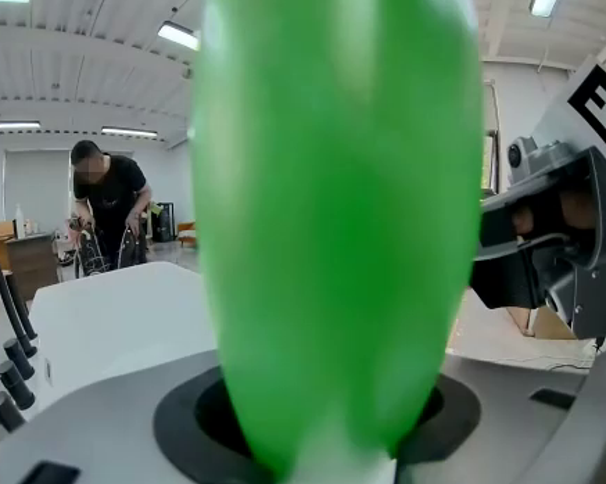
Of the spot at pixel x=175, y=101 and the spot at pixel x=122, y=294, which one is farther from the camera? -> the spot at pixel x=175, y=101
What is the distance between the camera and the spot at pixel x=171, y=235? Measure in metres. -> 4.78 meters
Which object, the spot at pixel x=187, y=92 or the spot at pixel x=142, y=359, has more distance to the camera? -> the spot at pixel x=187, y=92
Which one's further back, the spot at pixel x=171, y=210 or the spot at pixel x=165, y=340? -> the spot at pixel x=171, y=210
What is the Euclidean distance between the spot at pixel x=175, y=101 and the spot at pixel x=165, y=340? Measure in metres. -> 4.10 meters
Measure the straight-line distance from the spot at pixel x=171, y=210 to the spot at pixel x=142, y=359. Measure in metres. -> 5.34 meters
